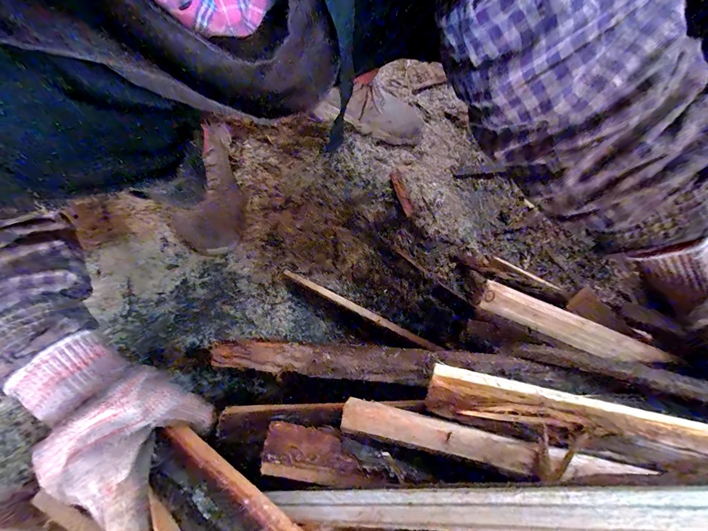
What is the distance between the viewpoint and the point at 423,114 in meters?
0.53

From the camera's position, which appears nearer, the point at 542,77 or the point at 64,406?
the point at 542,77

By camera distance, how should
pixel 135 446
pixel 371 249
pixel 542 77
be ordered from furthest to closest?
pixel 371 249
pixel 135 446
pixel 542 77

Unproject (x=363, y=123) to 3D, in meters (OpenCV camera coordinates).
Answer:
(0.014, -0.220, 0.474)

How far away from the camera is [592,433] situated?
7.04 inches

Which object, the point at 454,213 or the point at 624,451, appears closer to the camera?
the point at 624,451

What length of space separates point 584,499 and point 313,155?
0.45 m

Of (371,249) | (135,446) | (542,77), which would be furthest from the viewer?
(371,249)

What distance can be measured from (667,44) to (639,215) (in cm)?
10.2

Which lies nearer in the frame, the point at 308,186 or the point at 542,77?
the point at 542,77

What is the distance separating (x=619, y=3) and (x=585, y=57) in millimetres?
23

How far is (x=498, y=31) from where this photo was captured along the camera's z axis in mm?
167

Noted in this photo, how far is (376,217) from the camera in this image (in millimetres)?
429

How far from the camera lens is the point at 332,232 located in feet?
1.38

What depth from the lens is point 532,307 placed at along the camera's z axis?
238 millimetres

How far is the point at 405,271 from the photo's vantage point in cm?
39.9

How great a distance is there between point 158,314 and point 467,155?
0.51 m

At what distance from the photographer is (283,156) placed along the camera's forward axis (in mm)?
448

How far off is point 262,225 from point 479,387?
318 millimetres

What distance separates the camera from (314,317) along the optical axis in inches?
14.29

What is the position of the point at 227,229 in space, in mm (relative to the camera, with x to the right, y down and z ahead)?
(-166, -47, 401)

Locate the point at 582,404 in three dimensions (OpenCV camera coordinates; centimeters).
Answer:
(13.7, 8.3, 18.3)

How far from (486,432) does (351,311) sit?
190 millimetres
